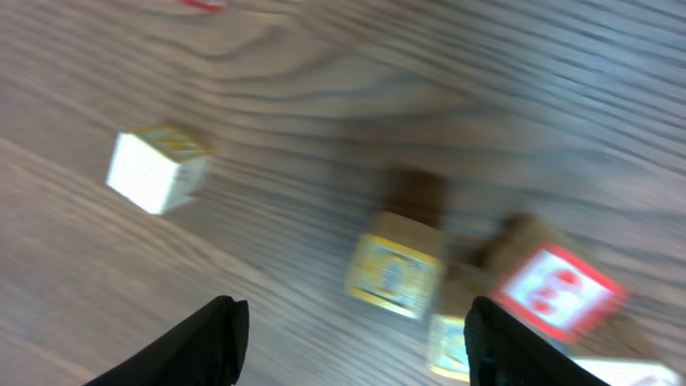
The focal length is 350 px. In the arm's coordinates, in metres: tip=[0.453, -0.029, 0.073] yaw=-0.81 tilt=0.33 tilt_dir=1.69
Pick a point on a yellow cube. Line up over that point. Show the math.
Yellow cube: pixel (396, 267)
Going straight down, the gripper lands at: (373, 248)
Error right in the image ≈ 0.009 m
Error up in the image ≈ -0.008 m
Image right, in the arm's axes = (cos(yaw), sin(yaw)) = (cos(-0.81), sin(-0.81)) = (0.689, -0.724)
Image up, in the arm's axes = (-sin(yaw), cos(yaw)) = (0.724, 0.689)
Move = error right * image right + error up * image up = 0.009 * (0.689, -0.724) + (-0.008) * (0.724, 0.689) = (0.000, -0.012) m
Target = tip + move = (0.453, -0.029) + (0.000, -0.012) = (0.453, -0.041) m
Length of the move = sqrt(0.000^2 + (-0.012)^2) = 0.012 m
Lined up already (within 0.02 m)? 0.012 < 0.02, so yes
